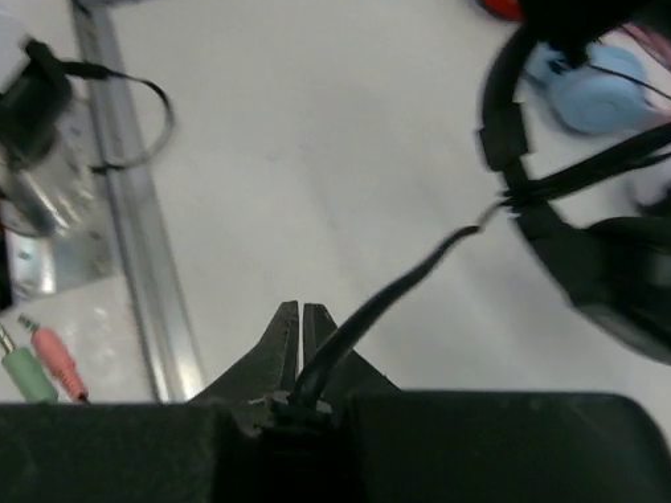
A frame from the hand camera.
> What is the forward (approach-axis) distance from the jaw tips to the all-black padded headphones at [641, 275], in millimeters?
40
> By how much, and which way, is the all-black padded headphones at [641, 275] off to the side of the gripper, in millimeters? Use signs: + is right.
+140
